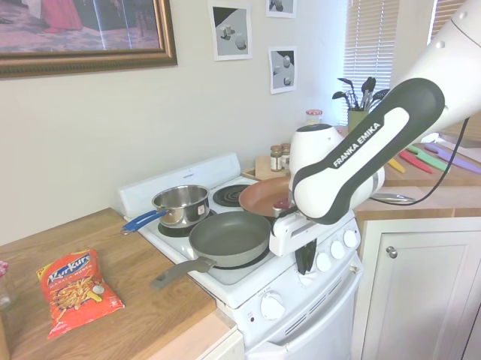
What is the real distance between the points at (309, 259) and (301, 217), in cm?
13.5
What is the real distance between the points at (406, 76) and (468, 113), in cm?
8.5
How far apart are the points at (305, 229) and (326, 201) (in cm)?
19.7
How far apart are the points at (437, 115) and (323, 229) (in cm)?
37.3
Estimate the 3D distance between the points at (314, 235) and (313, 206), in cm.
21.6
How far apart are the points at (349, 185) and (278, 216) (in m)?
0.192
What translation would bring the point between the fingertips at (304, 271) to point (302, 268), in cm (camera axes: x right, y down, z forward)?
-0.7, -1.0, -1.6
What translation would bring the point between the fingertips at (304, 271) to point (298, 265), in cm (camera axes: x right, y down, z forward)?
-1.4, -1.5, -0.8
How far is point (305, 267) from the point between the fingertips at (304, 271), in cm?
2.7
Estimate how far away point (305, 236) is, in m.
0.623
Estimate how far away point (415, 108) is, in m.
0.339
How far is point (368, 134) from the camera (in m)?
0.378
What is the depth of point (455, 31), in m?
0.328
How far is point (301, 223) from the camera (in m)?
0.598
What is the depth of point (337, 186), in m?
0.421
